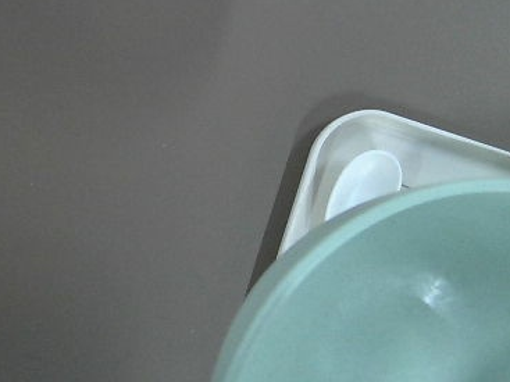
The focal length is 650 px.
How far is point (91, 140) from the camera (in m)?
0.35
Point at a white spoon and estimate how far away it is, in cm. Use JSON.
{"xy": [373, 175], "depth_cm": 35.6}
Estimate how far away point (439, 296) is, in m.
0.20
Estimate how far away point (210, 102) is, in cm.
36.2
